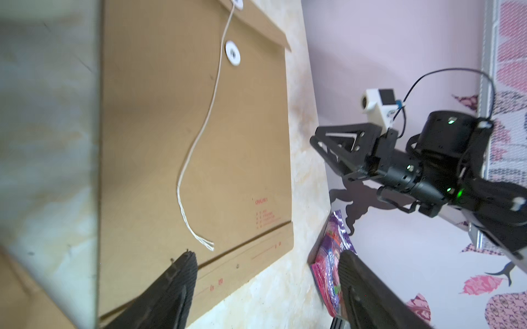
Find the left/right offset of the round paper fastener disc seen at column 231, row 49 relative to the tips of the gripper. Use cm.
left: 3.8
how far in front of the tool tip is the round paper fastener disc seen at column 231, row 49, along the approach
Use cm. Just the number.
17.5
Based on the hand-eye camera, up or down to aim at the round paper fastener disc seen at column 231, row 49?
up
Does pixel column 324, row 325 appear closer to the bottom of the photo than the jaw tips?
yes
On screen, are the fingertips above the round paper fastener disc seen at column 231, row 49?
no
